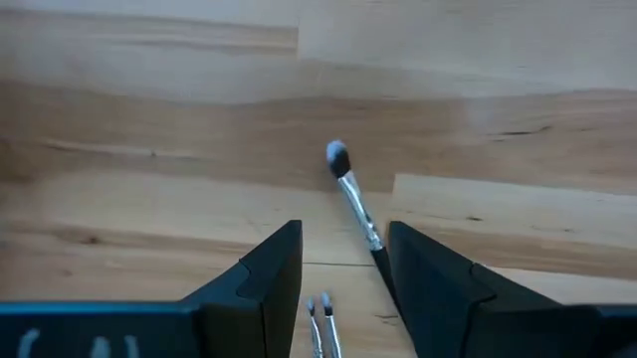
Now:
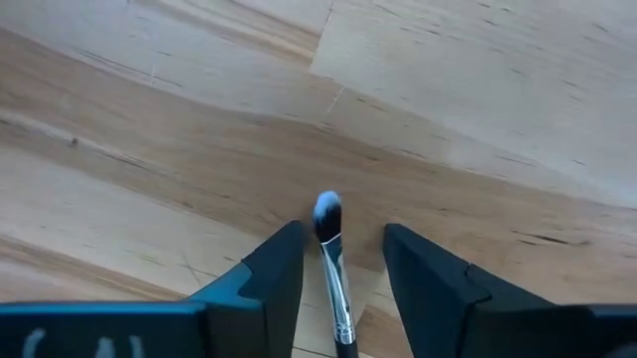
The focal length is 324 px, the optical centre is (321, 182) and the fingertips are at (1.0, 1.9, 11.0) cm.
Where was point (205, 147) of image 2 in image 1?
[238, 134]
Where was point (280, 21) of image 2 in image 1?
[261, 28]
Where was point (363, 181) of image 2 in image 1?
[359, 126]
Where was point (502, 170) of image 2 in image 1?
[463, 90]
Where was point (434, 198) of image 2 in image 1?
[416, 125]
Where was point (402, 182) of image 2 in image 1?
[389, 119]
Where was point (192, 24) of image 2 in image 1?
[194, 48]
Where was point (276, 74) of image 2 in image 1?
[272, 67]
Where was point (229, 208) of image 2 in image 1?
[270, 174]
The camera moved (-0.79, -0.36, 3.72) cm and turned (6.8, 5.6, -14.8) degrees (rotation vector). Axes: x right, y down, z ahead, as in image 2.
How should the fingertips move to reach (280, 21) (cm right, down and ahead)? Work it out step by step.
In image 1: (261, 28)
Lens distortion: small
With the camera's turn undone = (261, 28) rotated by (-6.8, -5.6, 14.8) degrees = (267, 57)
Shift in y = 57 - 21 = 36 px
Pixels from centre = 57 - 182 = -125 px
Depth = (focal length * move down - pixels from centre * move ahead) / shift = (324 * (-0.36) - (-125) * 3.72) / 36 = (-116.64 - (-465)) / 36 = 348.36 / 36 = 9.7 cm
Right of the camera = (x - centre x) * depth / focal length = (280 - 321) * 9.7 / 324 = -1.2 cm
Down from the camera = (y - centre y) * depth / focal length = (21 - 182) * 9.7 / 324 = -4.8 cm
From the fingertips = (right, down, depth) - fingertips = (-1.2, -4.8, 9.7) - (1.0, 1.9, 11.0) = (-2.2, -6.7, -1.3) cm
If I closed now, would that point be between the fingertips? no
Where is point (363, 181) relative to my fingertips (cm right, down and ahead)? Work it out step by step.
In image 1: (359, 126)
Lens distortion: small
With the camera's turn undone = (359, 126) rotated by (-6.8, -5.6, 14.8) degrees = (335, 172)
Shift in x = 335 - 363 = -28 px
Pixels from centre = 335 - 321 = 14 px
Depth = (focal length * move right - pixels from centre * move ahead) / shift = (324 * (-0.79) - 14 * 3.72) / (-28) = (-255.96 - 52.08) / (-28) = -308.04 / (-28) = 11.0 cm
Right of the camera = (x - centre x) * depth / focal length = (363 - 321) * 11.0 / 324 = 1.4 cm
Down from the camera = (y - centre y) * depth / focal length = (181 - 182) * 11.0 / 324 = 0.0 cm
From the fingertips = (right, down, depth) - fingertips = (1.4, 0.0, 11.0) - (1.0, 1.9, 11.0) = (0.4, -1.9, 0.0) cm
If I closed now, would that point be between the fingertips? no
